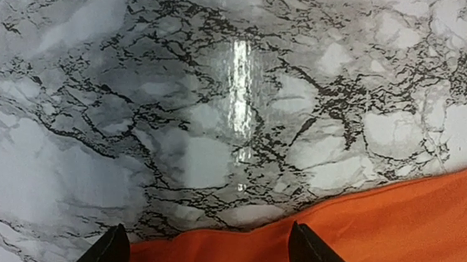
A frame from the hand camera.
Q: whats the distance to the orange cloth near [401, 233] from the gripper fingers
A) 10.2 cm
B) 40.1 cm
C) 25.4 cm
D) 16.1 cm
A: A)
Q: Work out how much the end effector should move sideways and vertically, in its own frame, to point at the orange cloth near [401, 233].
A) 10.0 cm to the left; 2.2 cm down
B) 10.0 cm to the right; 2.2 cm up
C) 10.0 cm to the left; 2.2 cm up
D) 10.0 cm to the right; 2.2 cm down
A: D)
